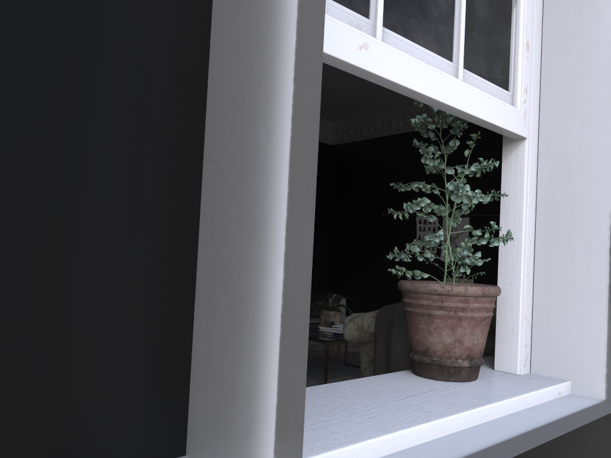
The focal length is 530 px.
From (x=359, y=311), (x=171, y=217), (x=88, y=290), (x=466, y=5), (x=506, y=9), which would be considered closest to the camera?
(x=88, y=290)

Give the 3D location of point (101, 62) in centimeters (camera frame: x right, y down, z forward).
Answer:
(-36, -32, 94)

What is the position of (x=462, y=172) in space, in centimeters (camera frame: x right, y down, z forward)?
(60, -26, 203)

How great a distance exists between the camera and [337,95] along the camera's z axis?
8.30 meters

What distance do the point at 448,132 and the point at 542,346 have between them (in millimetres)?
6640

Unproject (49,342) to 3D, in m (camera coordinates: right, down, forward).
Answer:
(-0.43, 0.17, 0.89)

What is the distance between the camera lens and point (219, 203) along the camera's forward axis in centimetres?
103

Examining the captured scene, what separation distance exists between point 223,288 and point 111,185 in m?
0.28

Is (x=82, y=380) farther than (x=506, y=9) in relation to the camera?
No

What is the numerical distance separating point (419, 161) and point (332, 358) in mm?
3558

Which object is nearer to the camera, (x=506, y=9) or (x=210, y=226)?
(x=210, y=226)

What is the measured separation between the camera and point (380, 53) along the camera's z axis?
4.81 ft

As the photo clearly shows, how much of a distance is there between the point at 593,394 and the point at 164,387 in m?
1.62

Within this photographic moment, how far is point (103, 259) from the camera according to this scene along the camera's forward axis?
3.11 ft

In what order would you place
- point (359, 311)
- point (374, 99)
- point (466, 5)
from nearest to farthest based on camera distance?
point (466, 5) < point (374, 99) < point (359, 311)

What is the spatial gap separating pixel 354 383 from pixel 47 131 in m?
1.25

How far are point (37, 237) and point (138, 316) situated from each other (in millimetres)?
230

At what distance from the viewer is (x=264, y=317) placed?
0.90 meters

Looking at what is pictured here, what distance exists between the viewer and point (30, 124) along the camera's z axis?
0.86 m

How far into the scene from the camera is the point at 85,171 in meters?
0.92

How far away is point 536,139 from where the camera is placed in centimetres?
213

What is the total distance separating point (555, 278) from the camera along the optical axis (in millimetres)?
2050

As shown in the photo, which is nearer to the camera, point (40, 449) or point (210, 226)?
point (40, 449)
